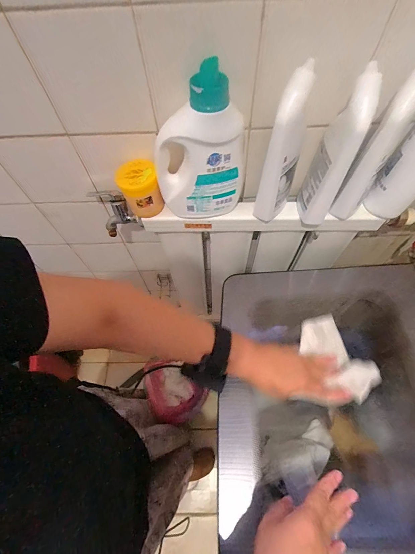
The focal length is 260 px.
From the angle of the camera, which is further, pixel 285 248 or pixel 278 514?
pixel 285 248

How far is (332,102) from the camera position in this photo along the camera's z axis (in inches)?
16.01

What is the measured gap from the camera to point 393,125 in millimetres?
356

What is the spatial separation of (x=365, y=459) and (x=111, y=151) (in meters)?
0.914

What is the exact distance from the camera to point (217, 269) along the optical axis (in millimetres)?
725

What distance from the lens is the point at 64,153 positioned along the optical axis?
48.9 cm

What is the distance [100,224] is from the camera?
68.4 cm

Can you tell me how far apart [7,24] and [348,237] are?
0.686m

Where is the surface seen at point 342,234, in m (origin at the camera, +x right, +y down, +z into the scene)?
(0.307, -0.096, 0.602)

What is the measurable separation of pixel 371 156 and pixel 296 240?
0.811 feet

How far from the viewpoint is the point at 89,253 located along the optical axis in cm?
79.1

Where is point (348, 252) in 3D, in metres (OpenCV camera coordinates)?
(0.406, -0.072, 0.758)

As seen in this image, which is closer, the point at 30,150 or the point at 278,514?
the point at 278,514

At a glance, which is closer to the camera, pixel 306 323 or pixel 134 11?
pixel 134 11

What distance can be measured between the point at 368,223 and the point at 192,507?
1315 millimetres

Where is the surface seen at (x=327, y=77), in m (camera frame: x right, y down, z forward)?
(0.171, -0.284, 0.376)

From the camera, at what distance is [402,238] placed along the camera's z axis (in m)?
0.723

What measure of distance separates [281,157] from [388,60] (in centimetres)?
17.8

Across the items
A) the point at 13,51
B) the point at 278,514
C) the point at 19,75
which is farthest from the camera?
the point at 19,75

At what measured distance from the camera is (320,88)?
38.8 cm

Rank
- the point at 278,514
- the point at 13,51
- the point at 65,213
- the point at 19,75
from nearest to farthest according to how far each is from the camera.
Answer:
the point at 278,514
the point at 13,51
the point at 19,75
the point at 65,213

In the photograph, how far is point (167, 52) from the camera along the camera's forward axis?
13.97 inches

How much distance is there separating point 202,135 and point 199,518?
142.9 cm
